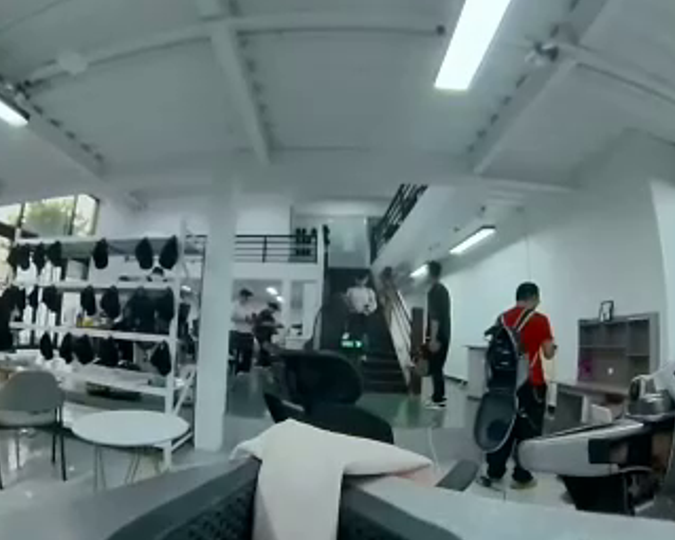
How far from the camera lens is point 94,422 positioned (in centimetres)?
101.8

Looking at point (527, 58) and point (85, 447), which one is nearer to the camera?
point (527, 58)

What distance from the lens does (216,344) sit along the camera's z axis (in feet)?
8.839

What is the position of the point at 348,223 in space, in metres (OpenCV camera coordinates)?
(0.173, -0.731, 5.072)

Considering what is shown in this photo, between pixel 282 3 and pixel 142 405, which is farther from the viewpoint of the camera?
pixel 142 405

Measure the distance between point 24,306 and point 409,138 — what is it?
12.954 ft

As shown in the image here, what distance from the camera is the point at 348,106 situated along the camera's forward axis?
8.293 feet

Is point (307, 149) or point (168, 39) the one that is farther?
point (307, 149)

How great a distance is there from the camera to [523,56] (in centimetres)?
190.2

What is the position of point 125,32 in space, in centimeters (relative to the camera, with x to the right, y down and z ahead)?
(-125.9, -156.5, 153.0)

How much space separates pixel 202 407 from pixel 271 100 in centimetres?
271.9

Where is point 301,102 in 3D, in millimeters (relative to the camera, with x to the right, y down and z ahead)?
(-252, -1347, 2441)

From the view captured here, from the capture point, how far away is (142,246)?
226.8cm

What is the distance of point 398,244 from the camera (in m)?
4.982

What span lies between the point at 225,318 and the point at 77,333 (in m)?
1.315

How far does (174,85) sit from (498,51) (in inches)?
90.20

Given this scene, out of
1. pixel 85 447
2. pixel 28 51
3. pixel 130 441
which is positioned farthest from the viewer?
pixel 85 447

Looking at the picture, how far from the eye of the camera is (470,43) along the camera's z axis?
142.0 cm

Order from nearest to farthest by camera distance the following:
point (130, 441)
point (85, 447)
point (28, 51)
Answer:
point (130, 441)
point (28, 51)
point (85, 447)

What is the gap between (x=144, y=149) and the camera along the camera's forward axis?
2845 millimetres

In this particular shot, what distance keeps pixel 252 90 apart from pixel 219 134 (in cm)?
75.8

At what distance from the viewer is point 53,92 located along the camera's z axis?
1801 millimetres

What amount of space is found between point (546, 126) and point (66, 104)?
4113 mm
